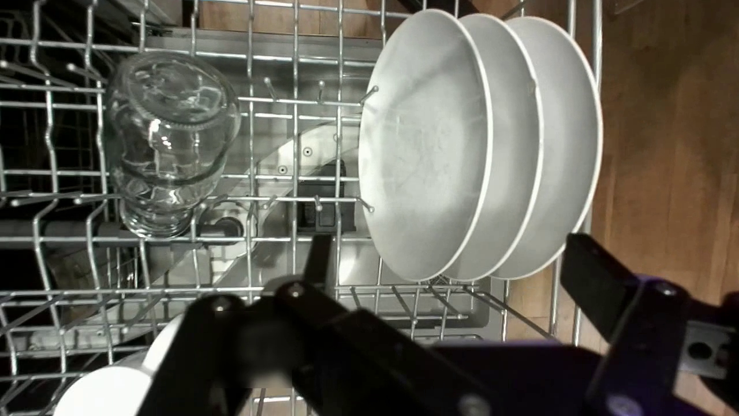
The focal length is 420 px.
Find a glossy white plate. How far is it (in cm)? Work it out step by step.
Location: (509, 68)
Edges: (489, 274), (505, 24)
Size in pixels = √((505 - 489)² + (274 - 24)²) = 251 px
Physical size ≈ 15.9 cm
Depth = focal length × physical size / size in pixels = 420 × 15.9 / 251 = 26.6 cm
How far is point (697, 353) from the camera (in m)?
0.114
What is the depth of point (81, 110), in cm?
37.5
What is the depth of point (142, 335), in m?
0.425
